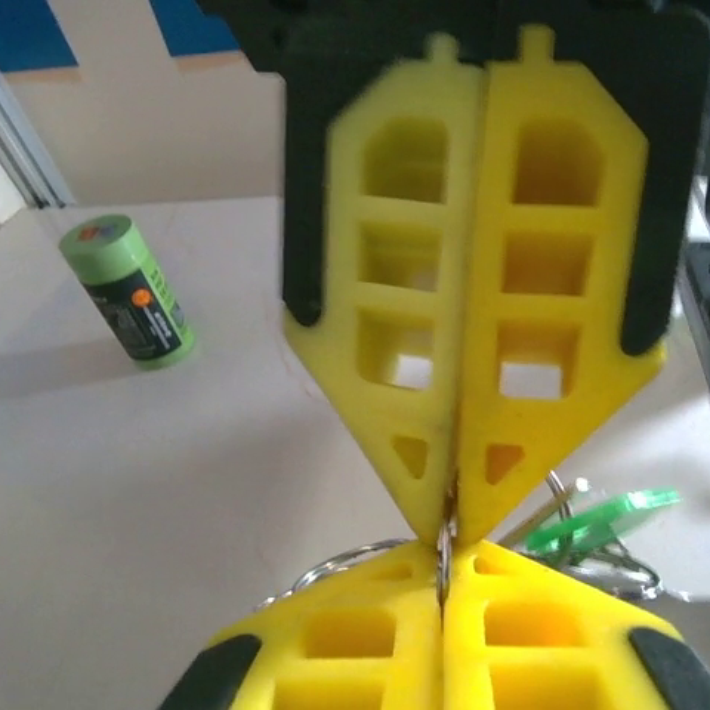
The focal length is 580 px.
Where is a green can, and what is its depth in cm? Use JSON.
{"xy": [105, 252], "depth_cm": 37.6}
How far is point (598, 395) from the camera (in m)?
0.073
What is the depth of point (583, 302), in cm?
7.1
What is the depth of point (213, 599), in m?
0.304
